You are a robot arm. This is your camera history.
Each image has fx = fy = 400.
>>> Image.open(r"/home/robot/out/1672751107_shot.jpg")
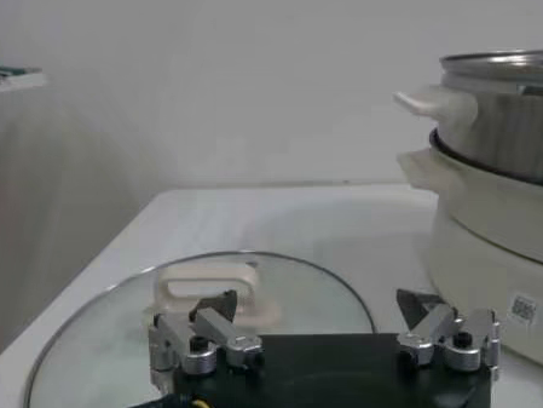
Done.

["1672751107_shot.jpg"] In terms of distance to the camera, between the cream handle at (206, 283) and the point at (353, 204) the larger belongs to the point at (353, 204).
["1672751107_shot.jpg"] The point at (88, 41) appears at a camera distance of 64 cm.
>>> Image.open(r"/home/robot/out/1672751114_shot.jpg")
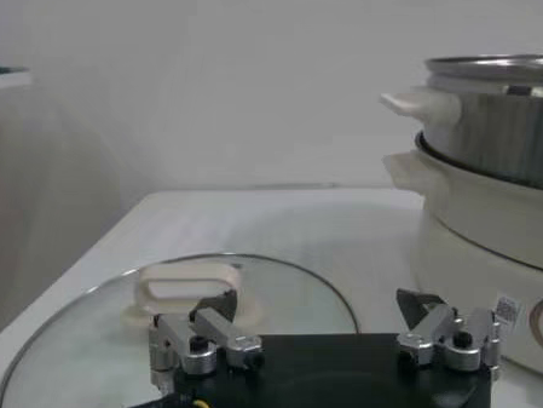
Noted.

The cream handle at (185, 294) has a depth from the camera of 33 cm.
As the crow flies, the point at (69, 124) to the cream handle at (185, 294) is 50 cm.
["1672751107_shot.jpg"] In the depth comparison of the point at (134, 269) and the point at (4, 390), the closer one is the point at (4, 390).
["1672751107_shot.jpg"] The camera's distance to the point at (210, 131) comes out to 68 cm.
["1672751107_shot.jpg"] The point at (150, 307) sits 38 cm from the camera.
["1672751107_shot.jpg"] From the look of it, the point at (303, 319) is 37 cm from the camera.
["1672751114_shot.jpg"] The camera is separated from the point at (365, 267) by 45 cm.
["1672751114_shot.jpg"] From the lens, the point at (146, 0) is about 61 cm away.
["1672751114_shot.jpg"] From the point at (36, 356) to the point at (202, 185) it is 41 cm.
